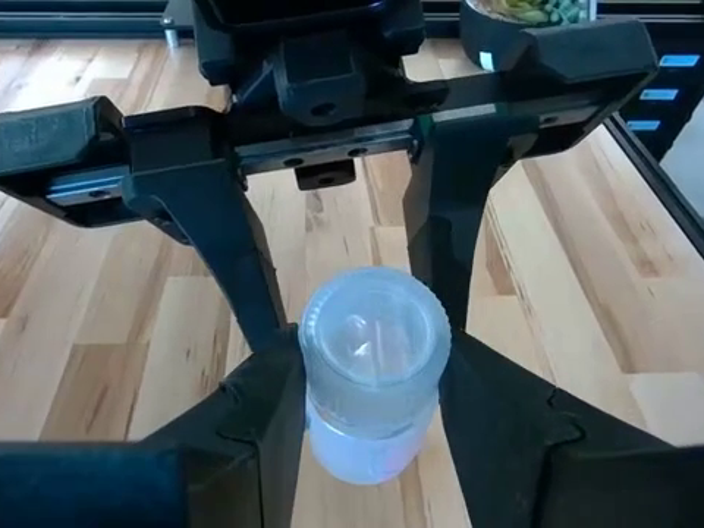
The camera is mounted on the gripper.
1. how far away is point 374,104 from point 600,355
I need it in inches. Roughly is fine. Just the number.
8
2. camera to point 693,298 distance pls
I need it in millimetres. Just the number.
303
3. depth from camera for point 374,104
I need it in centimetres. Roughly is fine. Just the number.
13
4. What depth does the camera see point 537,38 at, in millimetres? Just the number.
122
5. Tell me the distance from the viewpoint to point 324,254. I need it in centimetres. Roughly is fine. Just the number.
31
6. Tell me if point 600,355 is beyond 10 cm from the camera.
Yes.
